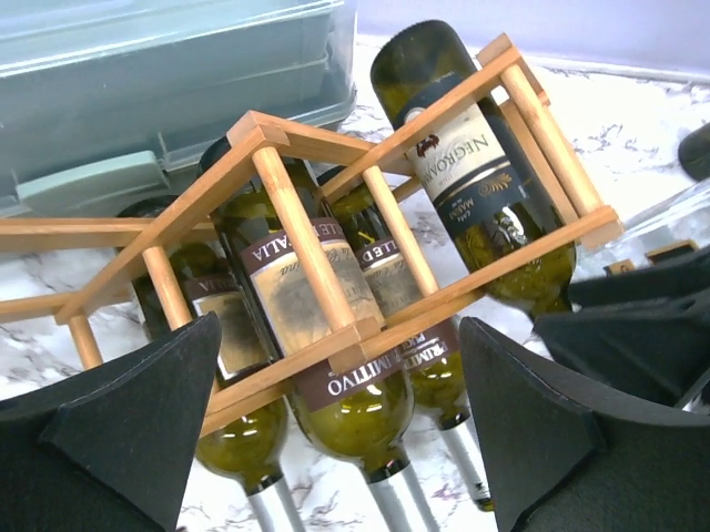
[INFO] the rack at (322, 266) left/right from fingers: left 0.010 m
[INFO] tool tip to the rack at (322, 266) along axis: 0.050 m
